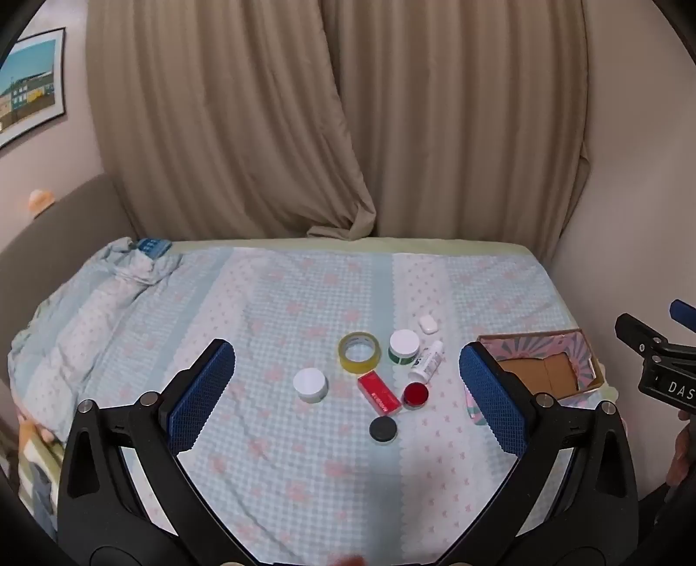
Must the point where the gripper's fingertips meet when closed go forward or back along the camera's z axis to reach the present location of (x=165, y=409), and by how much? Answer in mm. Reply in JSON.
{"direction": "back", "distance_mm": 69}

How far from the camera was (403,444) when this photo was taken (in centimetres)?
43.5

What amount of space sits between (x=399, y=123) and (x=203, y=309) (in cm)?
85.8

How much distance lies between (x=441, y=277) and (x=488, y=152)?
50.3 centimetres

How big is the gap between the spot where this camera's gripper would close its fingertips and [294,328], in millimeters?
584

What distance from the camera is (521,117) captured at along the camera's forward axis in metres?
0.70

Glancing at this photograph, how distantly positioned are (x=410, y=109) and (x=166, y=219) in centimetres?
113.4

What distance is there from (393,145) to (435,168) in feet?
0.58

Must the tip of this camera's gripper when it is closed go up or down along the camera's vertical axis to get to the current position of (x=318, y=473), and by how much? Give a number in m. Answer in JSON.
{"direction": "down", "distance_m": 0.349}

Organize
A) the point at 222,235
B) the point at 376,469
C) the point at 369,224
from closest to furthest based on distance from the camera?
the point at 376,469 → the point at 369,224 → the point at 222,235

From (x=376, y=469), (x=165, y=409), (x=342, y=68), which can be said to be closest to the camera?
(x=165, y=409)

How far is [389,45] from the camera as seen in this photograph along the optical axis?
0.61 m

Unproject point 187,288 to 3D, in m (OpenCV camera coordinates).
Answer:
(-0.560, 0.070, 0.817)

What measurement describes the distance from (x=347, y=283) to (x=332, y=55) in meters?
0.73

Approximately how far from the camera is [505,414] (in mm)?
70

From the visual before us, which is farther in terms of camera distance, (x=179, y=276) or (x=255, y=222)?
(x=255, y=222)

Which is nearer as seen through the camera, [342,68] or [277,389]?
[277,389]

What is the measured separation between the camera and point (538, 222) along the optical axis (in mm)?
905

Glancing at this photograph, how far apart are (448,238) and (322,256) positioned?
0.51m

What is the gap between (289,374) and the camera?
22.67 inches

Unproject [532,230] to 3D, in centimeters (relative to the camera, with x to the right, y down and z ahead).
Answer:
(79.0, -16.1, 93.5)

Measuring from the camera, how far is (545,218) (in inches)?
34.81

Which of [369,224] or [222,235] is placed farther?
[222,235]

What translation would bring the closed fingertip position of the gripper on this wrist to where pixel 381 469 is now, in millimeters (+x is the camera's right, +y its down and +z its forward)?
(65, 341, 264)

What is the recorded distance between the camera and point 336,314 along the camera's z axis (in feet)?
2.35

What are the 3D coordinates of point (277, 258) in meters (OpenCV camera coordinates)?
(-0.245, -0.037, 0.919)

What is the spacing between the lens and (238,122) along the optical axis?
79.1 cm
